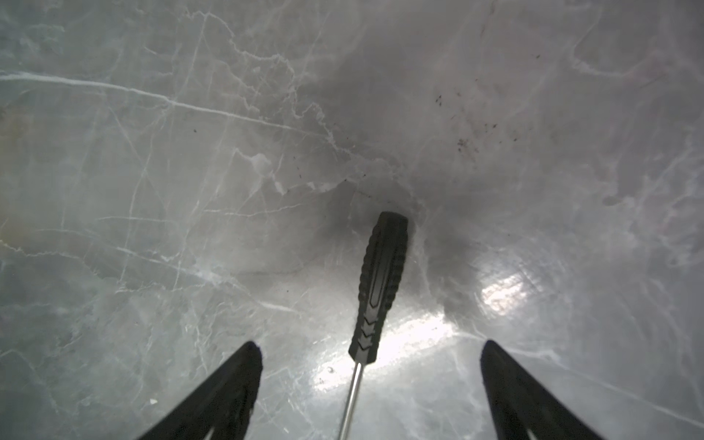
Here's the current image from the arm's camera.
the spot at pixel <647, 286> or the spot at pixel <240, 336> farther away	the spot at pixel <240, 336>
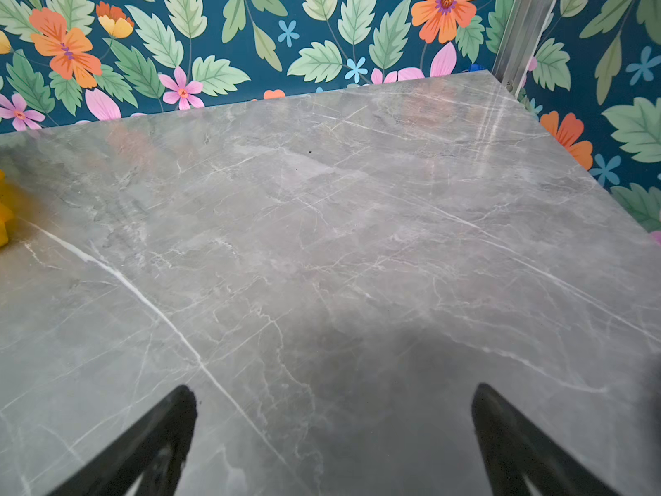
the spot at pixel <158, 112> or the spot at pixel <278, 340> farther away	the spot at pixel <158, 112>
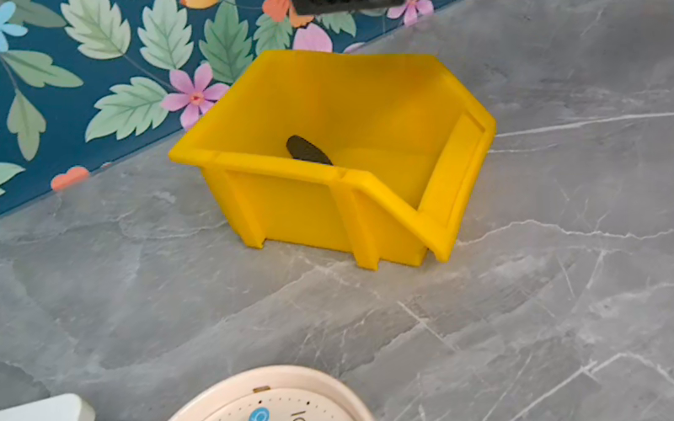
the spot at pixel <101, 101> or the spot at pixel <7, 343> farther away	the spot at pixel <101, 101>
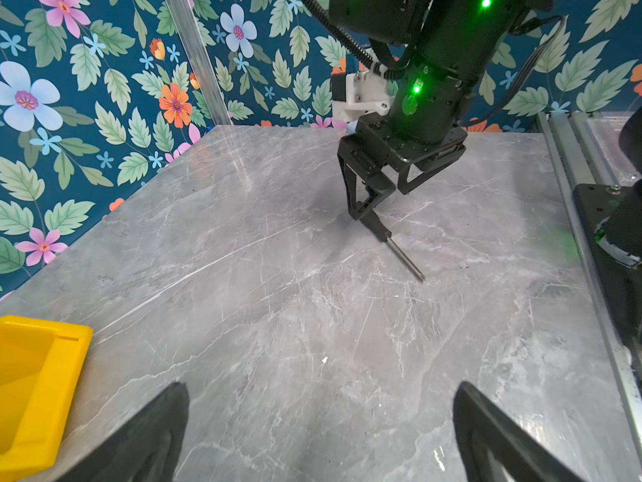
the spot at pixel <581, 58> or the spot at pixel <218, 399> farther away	the spot at pixel <581, 58>
